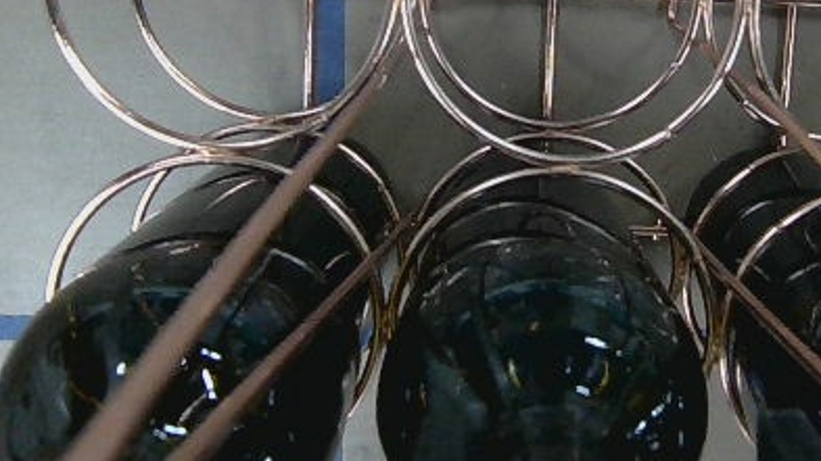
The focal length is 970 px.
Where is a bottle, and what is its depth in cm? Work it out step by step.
Location: (537, 303)
Opposite edges: (379, 393), (705, 393)
Span in pixels = 705 - 379 = 326 px
Real span ≈ 6.6 cm
Distance = focal length × real span / span in pixels = 970 × 6.6 / 326 = 19.6 cm
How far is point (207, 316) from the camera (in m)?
0.188
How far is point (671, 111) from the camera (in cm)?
35.4
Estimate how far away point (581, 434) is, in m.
0.150
